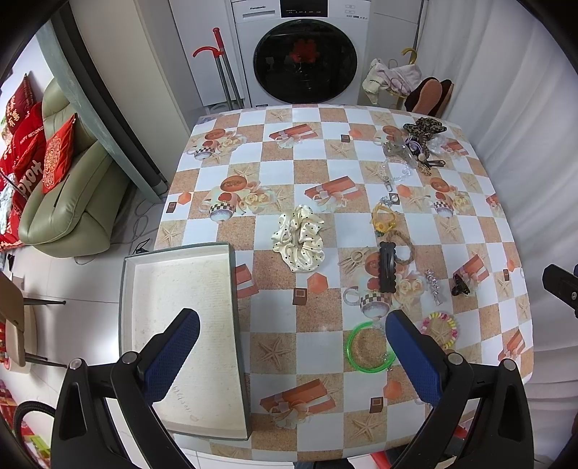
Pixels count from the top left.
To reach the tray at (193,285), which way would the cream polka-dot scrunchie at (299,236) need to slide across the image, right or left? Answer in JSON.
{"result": "left"}
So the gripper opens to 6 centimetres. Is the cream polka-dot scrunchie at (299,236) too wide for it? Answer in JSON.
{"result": true}
